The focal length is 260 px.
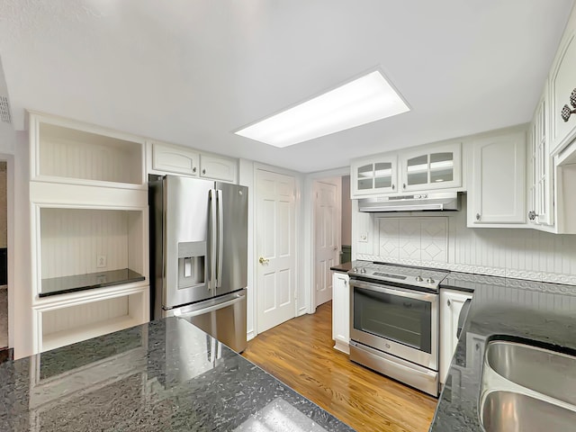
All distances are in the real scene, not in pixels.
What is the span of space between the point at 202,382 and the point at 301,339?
2.50 m

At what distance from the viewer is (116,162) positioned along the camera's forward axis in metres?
2.42

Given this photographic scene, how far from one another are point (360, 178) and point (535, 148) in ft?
4.68

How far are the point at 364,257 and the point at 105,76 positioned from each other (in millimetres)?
2844

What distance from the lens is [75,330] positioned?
83.2 inches

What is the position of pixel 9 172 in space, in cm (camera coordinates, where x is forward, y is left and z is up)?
(224, 242, 38)

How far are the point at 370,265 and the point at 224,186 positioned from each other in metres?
1.78

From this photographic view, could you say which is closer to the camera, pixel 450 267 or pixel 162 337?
pixel 162 337

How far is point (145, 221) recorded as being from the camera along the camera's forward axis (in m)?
2.20

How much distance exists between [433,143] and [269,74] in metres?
1.81

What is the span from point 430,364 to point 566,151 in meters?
1.84

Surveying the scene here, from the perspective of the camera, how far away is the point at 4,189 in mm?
2912

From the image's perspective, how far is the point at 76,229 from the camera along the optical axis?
2199mm

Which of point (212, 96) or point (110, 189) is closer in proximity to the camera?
point (212, 96)

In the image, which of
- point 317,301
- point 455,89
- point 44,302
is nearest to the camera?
point 455,89

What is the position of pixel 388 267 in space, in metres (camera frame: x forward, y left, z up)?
(2.76, -1.07, -0.55)

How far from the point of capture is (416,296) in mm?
2139

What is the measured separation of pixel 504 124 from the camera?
192cm

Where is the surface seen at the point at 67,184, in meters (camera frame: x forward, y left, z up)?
(1.82, 1.55, 0.22)

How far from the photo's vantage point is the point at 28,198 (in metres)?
1.79

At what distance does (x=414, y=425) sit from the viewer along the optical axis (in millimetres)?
1772

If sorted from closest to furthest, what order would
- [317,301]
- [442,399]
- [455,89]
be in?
[442,399] < [455,89] < [317,301]

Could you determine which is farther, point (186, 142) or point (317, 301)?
point (317, 301)
